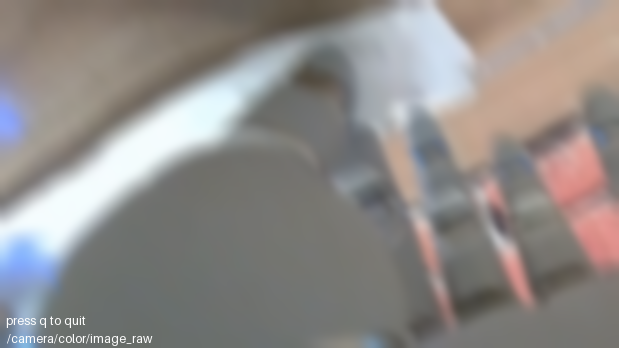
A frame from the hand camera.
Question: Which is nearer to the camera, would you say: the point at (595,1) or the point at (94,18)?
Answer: the point at (94,18)

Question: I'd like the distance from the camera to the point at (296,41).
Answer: about 15.0 centimeters

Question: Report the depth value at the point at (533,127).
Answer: about 39.9 centimeters

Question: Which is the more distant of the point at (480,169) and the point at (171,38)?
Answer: the point at (480,169)

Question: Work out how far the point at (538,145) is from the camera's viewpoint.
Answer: about 45.9 centimeters

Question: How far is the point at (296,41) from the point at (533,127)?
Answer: about 31.7 centimeters

